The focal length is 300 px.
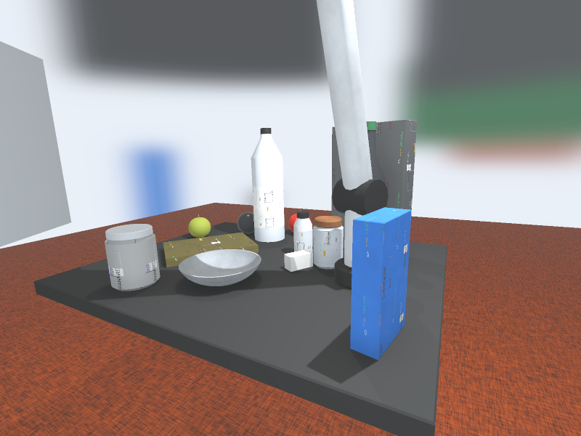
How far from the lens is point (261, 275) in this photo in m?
0.61

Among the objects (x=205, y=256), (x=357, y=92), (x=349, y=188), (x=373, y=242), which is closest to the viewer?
(x=373, y=242)

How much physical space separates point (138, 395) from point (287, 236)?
1.07 metres

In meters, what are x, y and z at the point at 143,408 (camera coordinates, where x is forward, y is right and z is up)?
(1.253, -0.613, -0.794)

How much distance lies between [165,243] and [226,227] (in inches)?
10.63

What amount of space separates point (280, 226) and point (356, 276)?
51.3cm

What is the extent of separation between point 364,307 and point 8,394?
1.81m

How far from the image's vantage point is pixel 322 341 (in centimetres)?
39.2

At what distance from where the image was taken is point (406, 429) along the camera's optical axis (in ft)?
0.93

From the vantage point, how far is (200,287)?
562mm

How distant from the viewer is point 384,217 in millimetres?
345

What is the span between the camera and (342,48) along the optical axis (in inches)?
17.31

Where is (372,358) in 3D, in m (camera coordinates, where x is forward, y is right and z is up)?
(0.357, 0.098, -0.167)

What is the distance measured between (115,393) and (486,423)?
5.043ft

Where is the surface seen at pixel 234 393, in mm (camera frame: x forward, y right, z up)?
(1322, -244, -771)

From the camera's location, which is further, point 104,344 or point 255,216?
point 104,344

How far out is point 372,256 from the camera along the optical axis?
333 millimetres

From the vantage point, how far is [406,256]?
39.3 centimetres

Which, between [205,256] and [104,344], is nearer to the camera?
[205,256]

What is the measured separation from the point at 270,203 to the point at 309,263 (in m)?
0.24

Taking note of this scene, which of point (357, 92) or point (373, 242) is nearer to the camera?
point (373, 242)

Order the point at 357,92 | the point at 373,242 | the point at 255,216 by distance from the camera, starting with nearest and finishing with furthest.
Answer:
the point at 373,242, the point at 357,92, the point at 255,216

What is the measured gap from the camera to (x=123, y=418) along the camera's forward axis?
1.21 metres
